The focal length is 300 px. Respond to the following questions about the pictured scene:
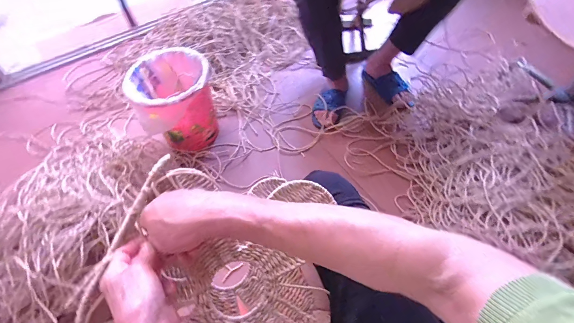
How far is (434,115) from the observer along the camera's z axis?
3.327ft

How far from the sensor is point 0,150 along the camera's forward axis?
1.144m

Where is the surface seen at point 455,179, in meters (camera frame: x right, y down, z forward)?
(0.485, 0.051, 0.879)

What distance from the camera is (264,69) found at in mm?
1216

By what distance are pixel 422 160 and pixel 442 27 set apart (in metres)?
0.544

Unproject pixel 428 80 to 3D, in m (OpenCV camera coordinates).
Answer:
(0.526, -0.301, 1.130)

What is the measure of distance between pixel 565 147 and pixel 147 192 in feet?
3.143

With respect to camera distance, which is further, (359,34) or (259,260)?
(359,34)

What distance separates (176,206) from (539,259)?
80.4 centimetres

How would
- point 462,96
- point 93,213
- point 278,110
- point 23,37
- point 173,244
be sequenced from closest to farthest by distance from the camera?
point 173,244
point 93,213
point 462,96
point 278,110
point 23,37

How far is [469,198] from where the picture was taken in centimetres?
81.7

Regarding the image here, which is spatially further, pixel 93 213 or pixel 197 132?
pixel 197 132

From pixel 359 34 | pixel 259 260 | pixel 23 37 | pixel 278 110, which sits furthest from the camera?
pixel 23 37

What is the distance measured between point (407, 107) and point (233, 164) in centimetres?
62.6

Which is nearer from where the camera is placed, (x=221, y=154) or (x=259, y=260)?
(x=259, y=260)

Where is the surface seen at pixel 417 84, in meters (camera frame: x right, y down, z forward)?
(0.489, -0.290, 1.147)

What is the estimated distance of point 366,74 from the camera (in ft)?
3.855

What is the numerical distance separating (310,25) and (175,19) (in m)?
0.722

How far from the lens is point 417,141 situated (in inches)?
39.43

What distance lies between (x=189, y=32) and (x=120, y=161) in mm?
632

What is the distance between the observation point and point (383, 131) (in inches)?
39.87

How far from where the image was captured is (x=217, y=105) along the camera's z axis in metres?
1.153

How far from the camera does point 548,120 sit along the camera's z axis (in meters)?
0.910
